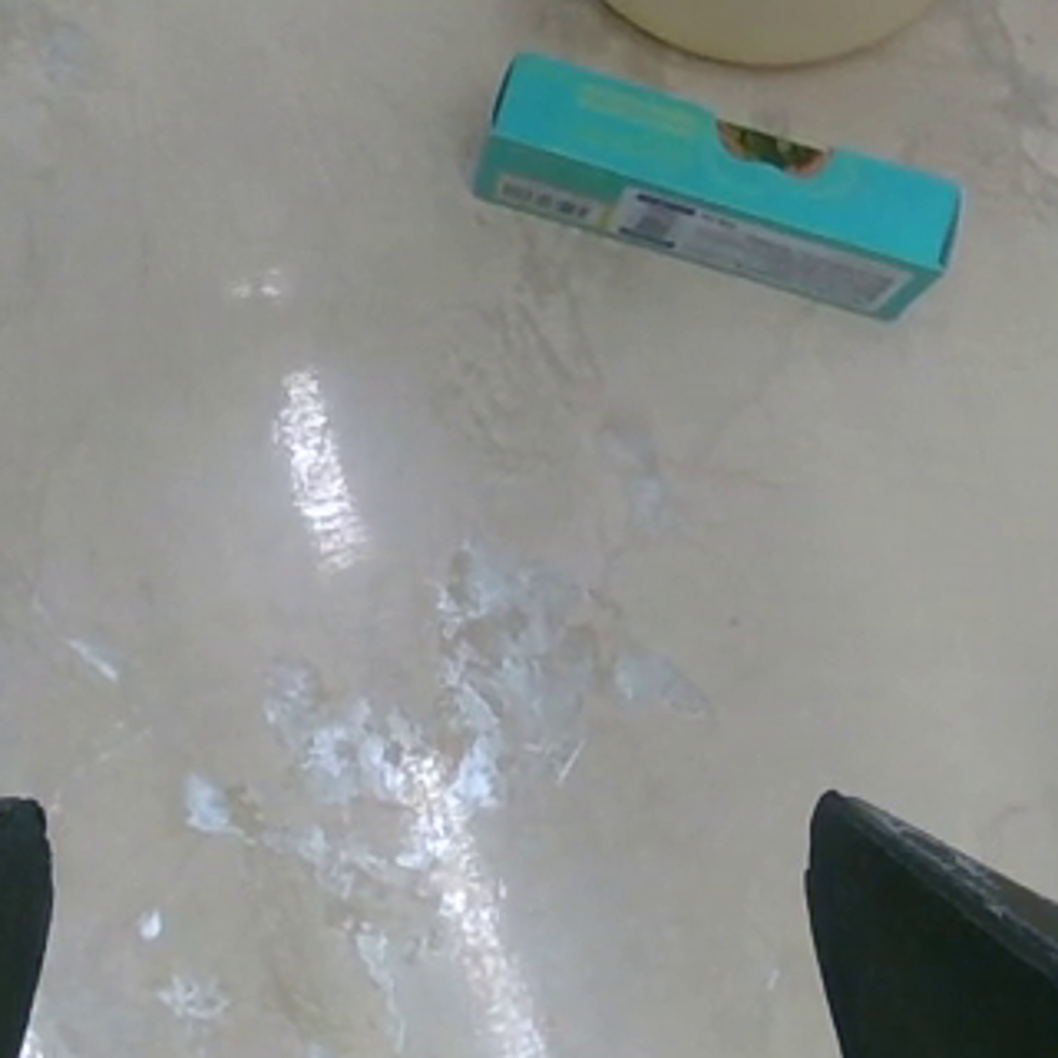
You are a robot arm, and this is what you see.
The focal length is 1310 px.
<question>How long would the teal box be if I held it up to a ruler?</question>
<answer>around 18 centimetres</answer>
<question>how wide the teal box is?</question>
<answer>around 5 centimetres</answer>
<question>Give me the range from the camera to the teal box.</question>
<answer>around 50 centimetres</answer>
